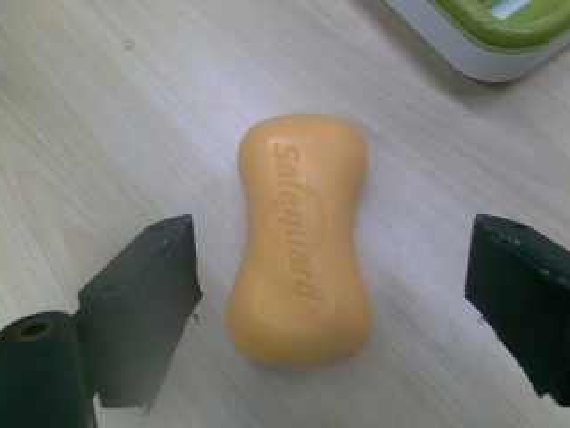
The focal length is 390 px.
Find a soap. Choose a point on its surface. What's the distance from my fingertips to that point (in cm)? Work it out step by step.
Where the fingertips would meet: pixel (329, 236), depth ≈ 11.2 cm
Soap: pixel (301, 236), depth ≈ 13.2 cm
Forward = object depth − fingertip depth = 13.2 − 11.2 = 2.0 cm
Right of the fingertips ≈ -0.8 cm
Down from the fingertips ≈ 0.1 cm
Total distance = √(forward² + right² + down²) = √(2.0² + (-0.8)² + 0.1²) = 2.2 cm
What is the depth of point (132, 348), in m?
0.067
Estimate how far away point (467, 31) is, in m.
0.148
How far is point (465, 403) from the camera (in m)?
0.141
